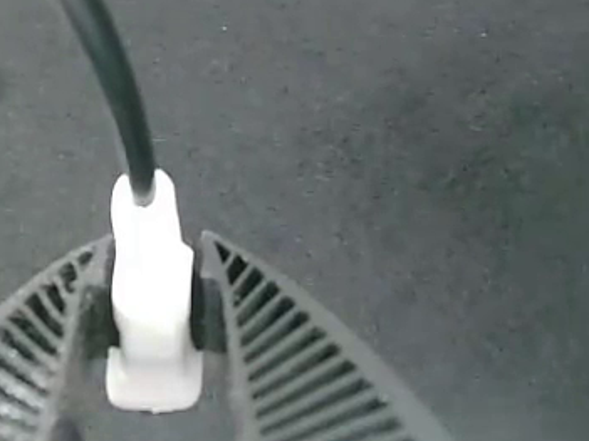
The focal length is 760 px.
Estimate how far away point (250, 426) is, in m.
0.090
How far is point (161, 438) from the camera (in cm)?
22.3
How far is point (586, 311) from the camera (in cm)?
20.2
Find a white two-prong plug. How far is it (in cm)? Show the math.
Position in the image: (148, 316)
Opposite edges: (111, 291), (190, 291)
Apparent span = 190 - 111 = 79 px
True span: about 1.3 cm
Depth = focal length * true span / apparent span = 760 * 1.3 / 79 = 12.5 cm
